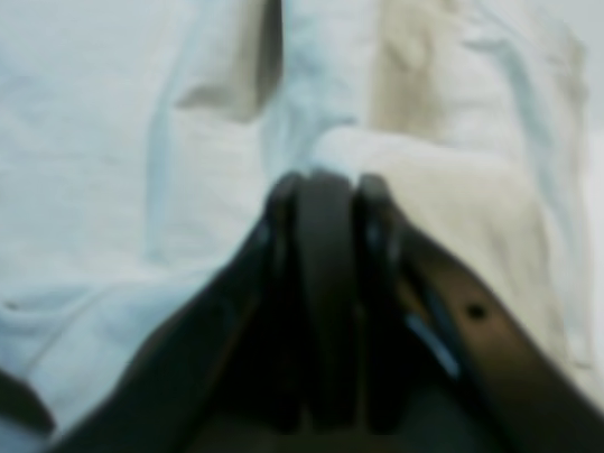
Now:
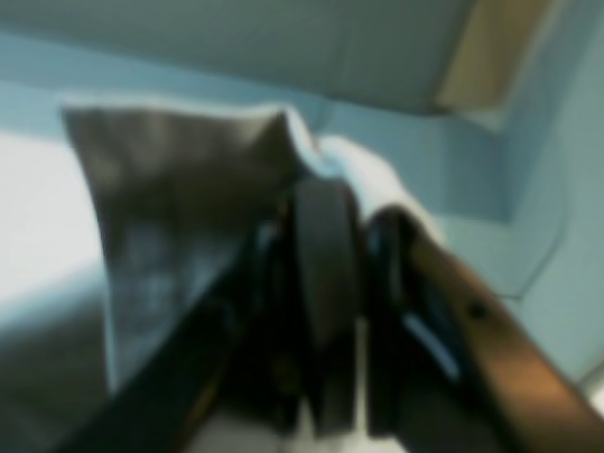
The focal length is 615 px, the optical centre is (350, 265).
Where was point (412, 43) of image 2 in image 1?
out of view
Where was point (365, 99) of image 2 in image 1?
out of view
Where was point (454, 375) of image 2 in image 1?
on the gripper
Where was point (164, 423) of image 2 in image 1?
on the gripper
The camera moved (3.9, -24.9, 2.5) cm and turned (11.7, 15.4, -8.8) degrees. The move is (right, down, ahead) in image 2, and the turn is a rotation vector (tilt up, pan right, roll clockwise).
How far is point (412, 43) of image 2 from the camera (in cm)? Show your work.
In image 1: out of view, so can't triangulate
Depth by eye: about 56.6 cm
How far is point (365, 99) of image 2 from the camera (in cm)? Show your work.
In image 1: out of view, so can't triangulate
Depth by eye: about 61.8 cm
